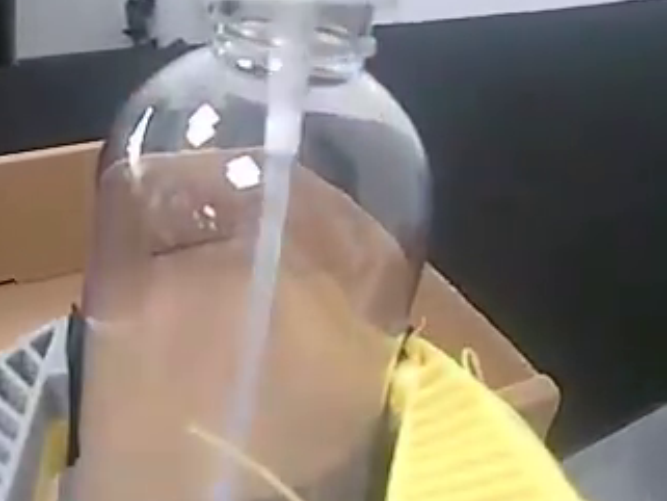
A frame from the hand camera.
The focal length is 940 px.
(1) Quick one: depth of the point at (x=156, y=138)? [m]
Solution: 0.103 m
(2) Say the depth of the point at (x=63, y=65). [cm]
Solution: 48.6 cm
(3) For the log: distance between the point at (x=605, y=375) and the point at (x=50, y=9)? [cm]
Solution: 149.2 cm
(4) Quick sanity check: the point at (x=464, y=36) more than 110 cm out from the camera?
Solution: no
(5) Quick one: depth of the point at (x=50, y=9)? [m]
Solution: 1.637 m
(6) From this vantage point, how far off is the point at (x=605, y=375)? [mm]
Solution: 359 mm
